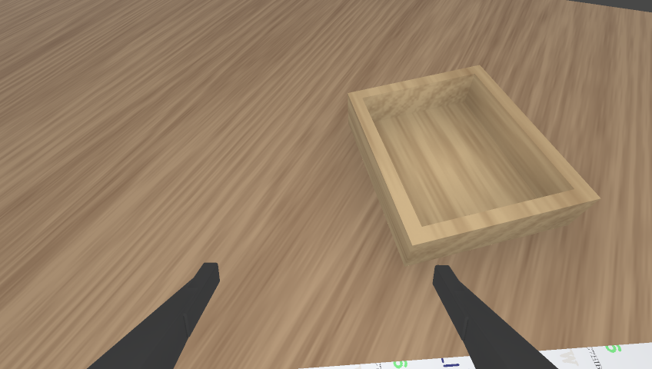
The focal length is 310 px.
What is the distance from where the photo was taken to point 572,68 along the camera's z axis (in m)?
0.217

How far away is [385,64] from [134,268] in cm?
21.3

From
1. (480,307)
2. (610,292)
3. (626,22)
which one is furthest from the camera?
(626,22)

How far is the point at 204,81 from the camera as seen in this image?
24.3 centimetres

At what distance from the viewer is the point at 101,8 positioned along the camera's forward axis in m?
0.335

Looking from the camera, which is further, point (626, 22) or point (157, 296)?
point (626, 22)

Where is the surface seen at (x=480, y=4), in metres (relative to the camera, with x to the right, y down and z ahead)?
(0.140, -0.162, 0.276)

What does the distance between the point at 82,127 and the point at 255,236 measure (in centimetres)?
16.8

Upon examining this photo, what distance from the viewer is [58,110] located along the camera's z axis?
0.236m

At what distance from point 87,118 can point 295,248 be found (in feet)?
0.643

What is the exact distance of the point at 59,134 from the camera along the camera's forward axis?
8.64 inches

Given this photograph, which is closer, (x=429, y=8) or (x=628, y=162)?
(x=628, y=162)

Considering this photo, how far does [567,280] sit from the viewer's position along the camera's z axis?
5.33 inches

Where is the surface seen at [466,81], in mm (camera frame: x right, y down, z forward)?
(86, -63, 188)

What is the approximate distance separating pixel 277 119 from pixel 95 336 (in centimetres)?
15.2

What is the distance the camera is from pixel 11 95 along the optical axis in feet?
0.829

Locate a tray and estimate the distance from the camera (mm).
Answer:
[460, 164], 172 mm

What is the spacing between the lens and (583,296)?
0.131m
